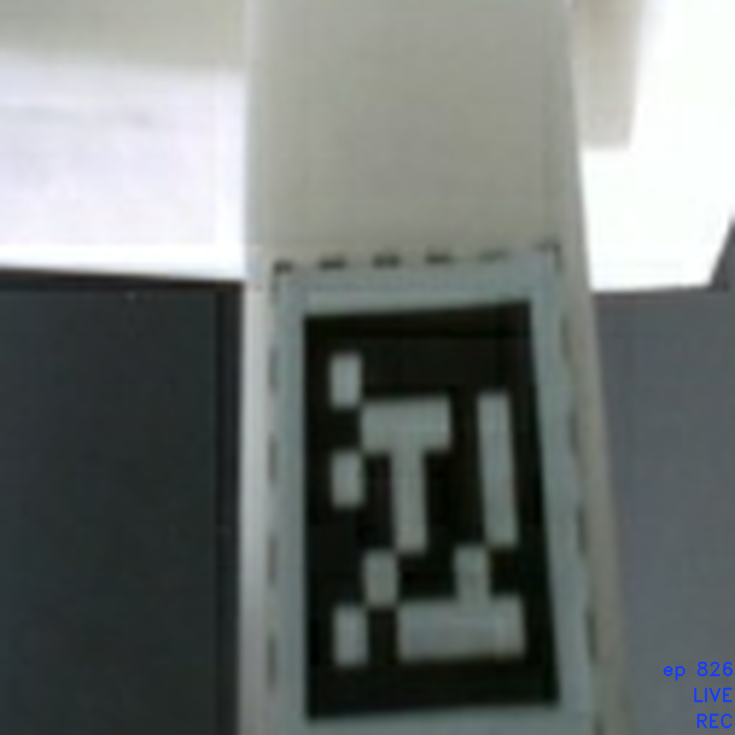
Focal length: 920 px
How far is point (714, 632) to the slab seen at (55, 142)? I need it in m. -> The straight-line distance between point (714, 632) and the slab seen at (55, 142) is 0.213 m.
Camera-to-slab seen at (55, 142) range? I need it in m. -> From the viewpoint of this photo, the slab seen at (55, 142) is 0.140 m away.
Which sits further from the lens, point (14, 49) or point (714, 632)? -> From the camera's viewpoint, the farther of point (714, 632) and point (14, 49) is point (714, 632).
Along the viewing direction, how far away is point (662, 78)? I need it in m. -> The range from the camera to point (662, 78) is 0.136 m.
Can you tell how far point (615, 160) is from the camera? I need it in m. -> Relative to the camera, point (615, 160) sits at a depth of 0.144 m.
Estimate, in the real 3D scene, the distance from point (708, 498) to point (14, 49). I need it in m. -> The estimated distance from point (14, 49) to point (708, 498) is 0.183 m.
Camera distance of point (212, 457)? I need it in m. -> From the viewpoint of this photo, point (212, 457) is 0.231 m away.
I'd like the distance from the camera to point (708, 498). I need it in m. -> Point (708, 498) sits 0.242 m from the camera.
